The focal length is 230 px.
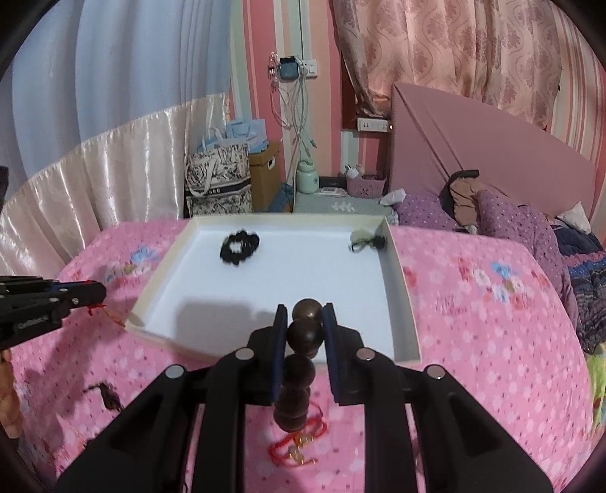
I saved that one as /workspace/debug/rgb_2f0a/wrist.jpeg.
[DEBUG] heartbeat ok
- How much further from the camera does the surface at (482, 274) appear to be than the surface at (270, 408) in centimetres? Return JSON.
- {"estimate_cm": 9.3}
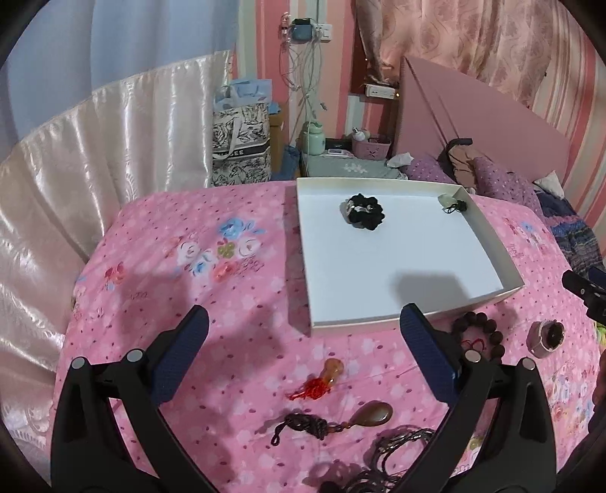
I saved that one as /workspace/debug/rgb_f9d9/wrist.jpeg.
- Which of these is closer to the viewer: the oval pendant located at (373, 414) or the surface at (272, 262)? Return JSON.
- {"estimate": "oval pendant located at (373, 414)"}
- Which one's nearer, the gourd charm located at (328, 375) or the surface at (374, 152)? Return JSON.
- {"estimate": "gourd charm located at (328, 375)"}
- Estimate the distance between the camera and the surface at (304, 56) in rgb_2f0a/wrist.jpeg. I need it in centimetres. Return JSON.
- {"estimate_cm": 80.1}
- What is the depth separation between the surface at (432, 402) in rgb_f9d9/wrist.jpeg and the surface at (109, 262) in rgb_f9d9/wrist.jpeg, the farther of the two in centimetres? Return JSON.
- {"estimate_cm": 9.4}
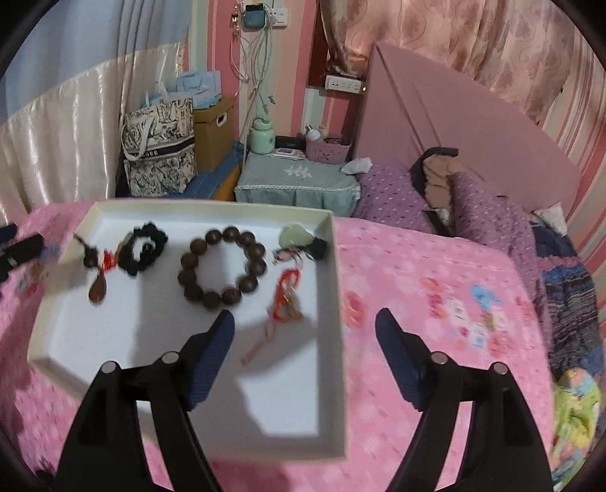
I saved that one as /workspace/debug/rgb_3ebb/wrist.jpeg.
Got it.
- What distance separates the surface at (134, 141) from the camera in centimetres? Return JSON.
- {"estimate_cm": 54.2}
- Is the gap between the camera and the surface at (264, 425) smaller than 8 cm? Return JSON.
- {"estimate": false}
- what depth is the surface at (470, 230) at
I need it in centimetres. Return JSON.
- {"estimate_cm": 60.1}
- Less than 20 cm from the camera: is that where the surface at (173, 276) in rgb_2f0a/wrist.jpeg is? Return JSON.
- {"estimate": false}
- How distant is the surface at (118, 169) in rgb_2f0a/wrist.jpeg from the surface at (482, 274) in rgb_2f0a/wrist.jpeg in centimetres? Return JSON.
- {"estimate_cm": 84.4}
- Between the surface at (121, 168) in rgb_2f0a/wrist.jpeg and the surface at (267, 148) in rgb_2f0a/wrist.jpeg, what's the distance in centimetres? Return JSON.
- {"estimate_cm": 63.8}
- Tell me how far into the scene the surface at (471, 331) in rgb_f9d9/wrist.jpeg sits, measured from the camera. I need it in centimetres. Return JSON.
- {"estimate_cm": 22.6}
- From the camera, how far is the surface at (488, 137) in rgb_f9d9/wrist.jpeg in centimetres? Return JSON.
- {"estimate_cm": 95.1}
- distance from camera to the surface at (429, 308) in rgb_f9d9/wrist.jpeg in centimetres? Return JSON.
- {"estimate_cm": 25.2}
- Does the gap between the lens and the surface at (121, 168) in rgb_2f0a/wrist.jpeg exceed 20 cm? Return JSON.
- {"estimate": true}
